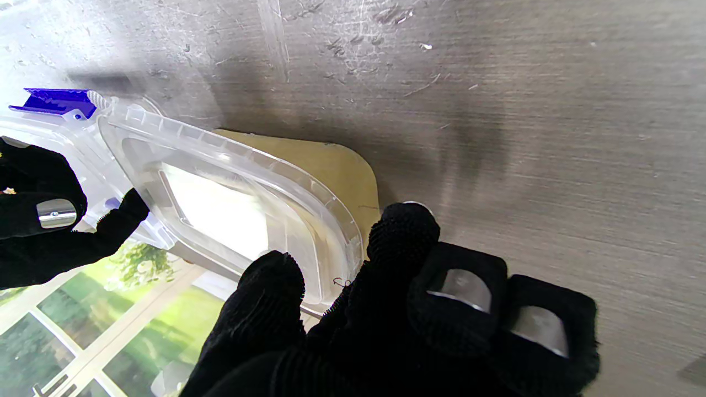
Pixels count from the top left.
Give me the difference in range between pixel x=391, y=195 and pixel x=581, y=206, the first being farther. A rough figure will do. I'd say 0.05 m.
Give me the difference in range between pixel x=50, y=359 and pixel x=532, y=301, the first being farther. A rough figure will do. I'd say 0.40 m.
Give me the difference in range between pixel x=177, y=58 and pixel x=663, y=252, the first being farther. A rough figure will do. I'd say 0.07 m.
Straight-line distance, pixel x=663, y=252 to pixel x=581, y=206? A rough figure will do. Somewhere around 0.04 m.
What is the depth value of pixel x=607, y=341? A rough figure will do. 0.18 m from the camera.
Distance between pixel x=532, y=301 and pixel x=391, y=195 please
A rough figure will do. Straight line: 0.10 m.
Now find how far pixel x=50, y=359 is from pixel x=607, y=341. A rough figure will do. It's about 0.74 m.
